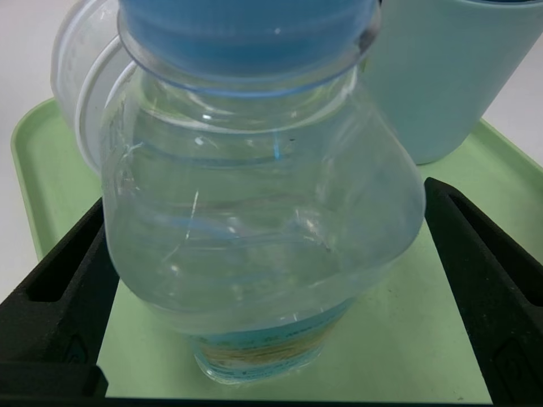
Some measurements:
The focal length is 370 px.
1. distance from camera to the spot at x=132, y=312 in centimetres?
about 17.5 cm
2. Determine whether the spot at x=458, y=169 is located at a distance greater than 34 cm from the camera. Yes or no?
no
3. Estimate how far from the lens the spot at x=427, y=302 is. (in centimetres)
about 18.4 cm
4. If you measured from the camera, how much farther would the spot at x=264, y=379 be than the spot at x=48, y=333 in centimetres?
about 9.9 cm
